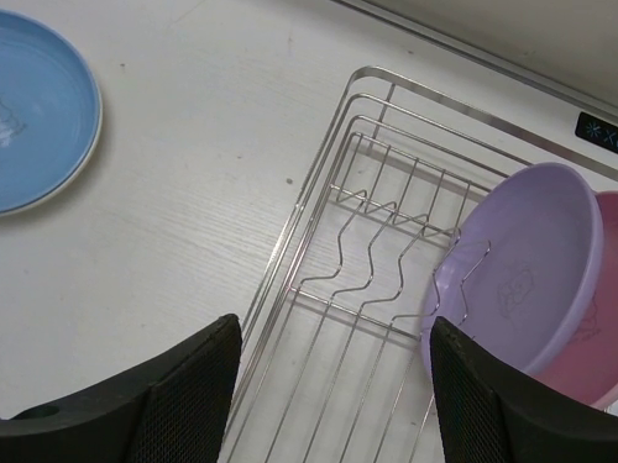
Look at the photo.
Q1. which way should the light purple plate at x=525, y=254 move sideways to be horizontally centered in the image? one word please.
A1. Left

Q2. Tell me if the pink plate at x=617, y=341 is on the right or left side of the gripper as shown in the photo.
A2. Right

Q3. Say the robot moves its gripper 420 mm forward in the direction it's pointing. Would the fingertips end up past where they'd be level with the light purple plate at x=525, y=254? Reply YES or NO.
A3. YES

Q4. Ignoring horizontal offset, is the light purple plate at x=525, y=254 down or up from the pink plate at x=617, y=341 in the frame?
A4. Up

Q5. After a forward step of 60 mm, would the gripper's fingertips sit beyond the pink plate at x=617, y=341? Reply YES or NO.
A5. NO

